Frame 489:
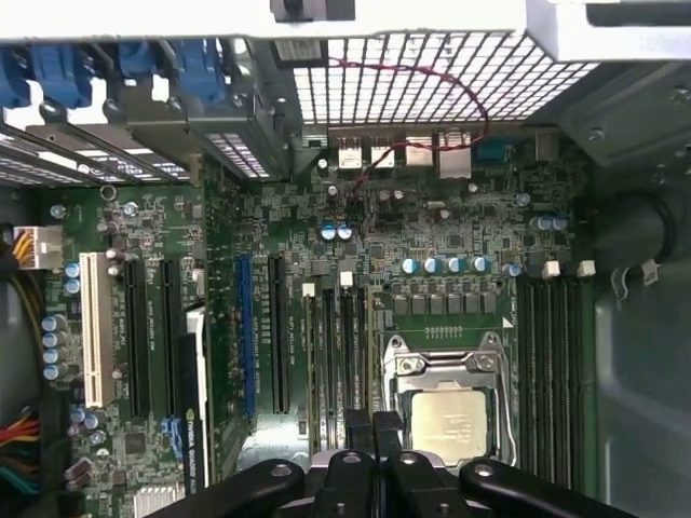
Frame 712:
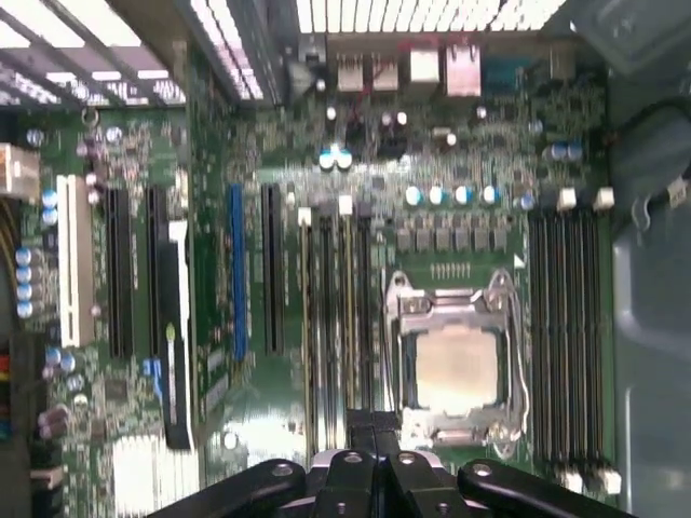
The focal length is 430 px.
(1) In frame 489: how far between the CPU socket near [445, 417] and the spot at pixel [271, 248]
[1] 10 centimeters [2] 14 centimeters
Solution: [2]
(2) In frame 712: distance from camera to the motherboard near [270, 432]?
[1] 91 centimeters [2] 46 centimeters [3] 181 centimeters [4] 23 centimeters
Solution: [4]
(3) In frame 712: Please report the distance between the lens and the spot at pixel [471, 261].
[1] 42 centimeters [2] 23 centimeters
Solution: [2]
